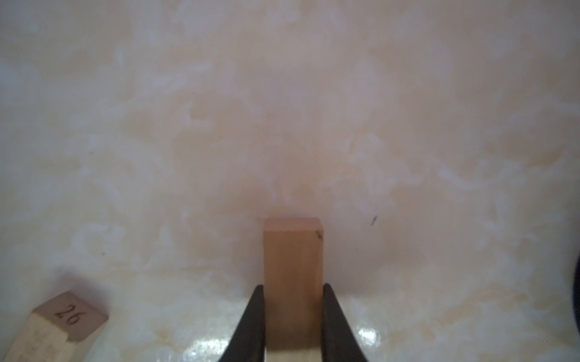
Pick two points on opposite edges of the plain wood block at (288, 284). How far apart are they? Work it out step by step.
Actual span ≈ 2.4 cm
Edge pixels: (264, 284), (322, 284)
Span in the image = 322 − 264 = 58 px
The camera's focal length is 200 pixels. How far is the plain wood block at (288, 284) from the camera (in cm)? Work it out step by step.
Distance from the camera = focal length × actual span ÷ span in the image = 200 × 2.4 ÷ 58 = 8.3 cm
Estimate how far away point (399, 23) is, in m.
0.097
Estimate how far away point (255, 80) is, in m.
0.097
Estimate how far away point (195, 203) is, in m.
0.099
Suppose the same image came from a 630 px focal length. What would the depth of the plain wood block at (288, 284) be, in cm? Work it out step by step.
Distance from the camera = focal length × actual span ÷ span in the image = 630 × 2.4 ÷ 58 = 26.1 cm
